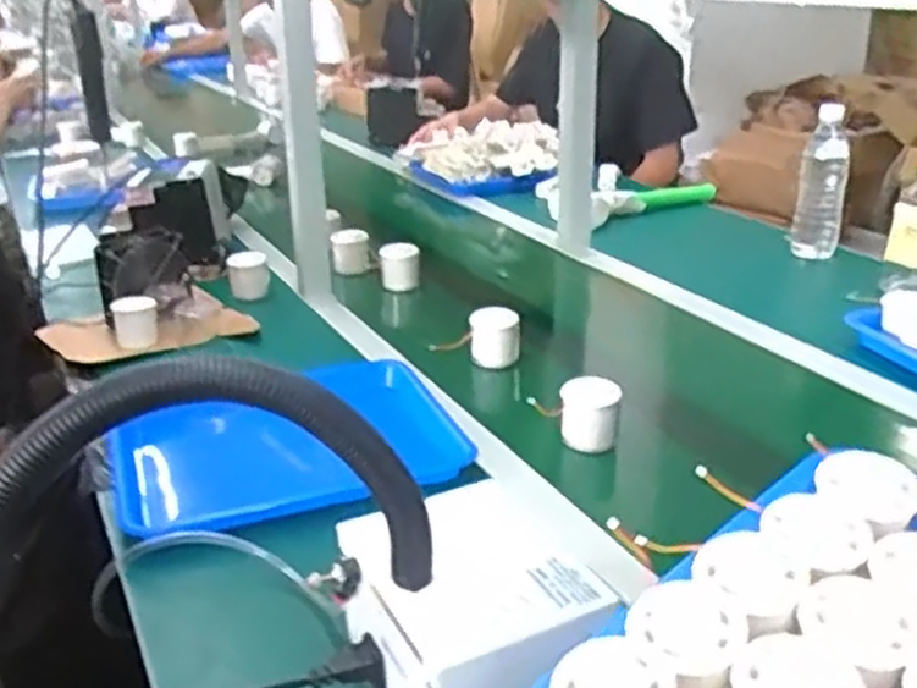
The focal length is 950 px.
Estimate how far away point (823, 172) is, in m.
1.385
